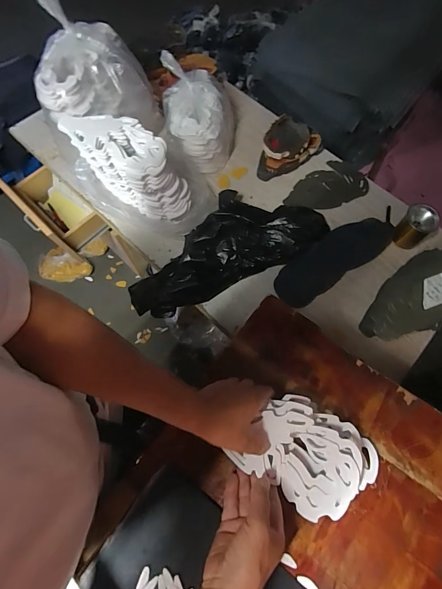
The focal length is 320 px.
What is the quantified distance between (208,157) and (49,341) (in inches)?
24.62

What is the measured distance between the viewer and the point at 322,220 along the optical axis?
0.749 meters

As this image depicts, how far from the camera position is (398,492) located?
47.5 cm

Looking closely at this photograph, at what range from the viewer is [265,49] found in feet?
4.445

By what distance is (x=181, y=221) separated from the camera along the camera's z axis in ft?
2.450

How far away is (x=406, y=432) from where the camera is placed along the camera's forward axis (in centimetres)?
50.1

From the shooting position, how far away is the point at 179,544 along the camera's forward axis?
465mm

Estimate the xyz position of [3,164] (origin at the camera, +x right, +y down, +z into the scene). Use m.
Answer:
(-0.988, -0.605, 1.545)

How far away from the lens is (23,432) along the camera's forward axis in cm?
29.4

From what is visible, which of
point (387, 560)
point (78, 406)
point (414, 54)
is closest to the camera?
point (78, 406)

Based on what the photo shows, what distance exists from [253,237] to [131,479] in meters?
0.487

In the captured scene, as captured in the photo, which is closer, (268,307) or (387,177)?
(268,307)

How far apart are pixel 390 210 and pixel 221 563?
0.784 m

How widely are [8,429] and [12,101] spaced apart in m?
1.918

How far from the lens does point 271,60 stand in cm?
133.2

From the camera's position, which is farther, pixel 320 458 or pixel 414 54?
pixel 414 54

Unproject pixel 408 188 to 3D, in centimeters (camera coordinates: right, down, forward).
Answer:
(86.6, -49.2, 140.0)

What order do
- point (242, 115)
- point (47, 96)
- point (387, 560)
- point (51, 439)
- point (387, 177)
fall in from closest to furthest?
point (51, 439) < point (387, 560) < point (47, 96) < point (242, 115) < point (387, 177)

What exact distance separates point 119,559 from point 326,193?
0.824 m

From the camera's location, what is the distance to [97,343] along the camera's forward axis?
1.171 feet

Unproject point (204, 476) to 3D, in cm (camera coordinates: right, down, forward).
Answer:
(-2.2, 26.4, 48.9)

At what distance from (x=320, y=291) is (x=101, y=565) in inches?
23.76

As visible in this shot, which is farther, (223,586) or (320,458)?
(320,458)
